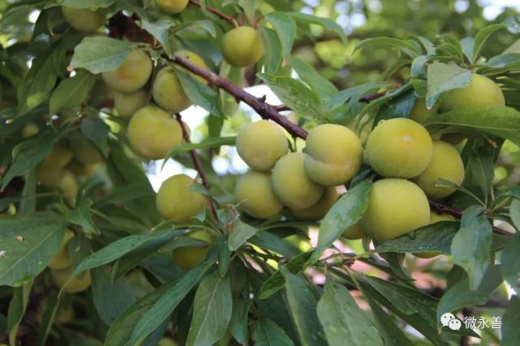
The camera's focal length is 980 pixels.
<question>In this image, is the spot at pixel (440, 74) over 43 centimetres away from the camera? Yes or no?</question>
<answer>yes</answer>
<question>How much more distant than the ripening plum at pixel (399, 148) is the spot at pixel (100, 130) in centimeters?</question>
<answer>18.3</answer>
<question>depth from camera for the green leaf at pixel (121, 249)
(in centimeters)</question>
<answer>57.5</answer>
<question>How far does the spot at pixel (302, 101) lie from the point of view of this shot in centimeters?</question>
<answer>60.9</answer>
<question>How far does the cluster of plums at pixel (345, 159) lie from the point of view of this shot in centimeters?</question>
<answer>58.0</answer>
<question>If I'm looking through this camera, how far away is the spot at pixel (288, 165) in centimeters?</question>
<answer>61.4</answer>
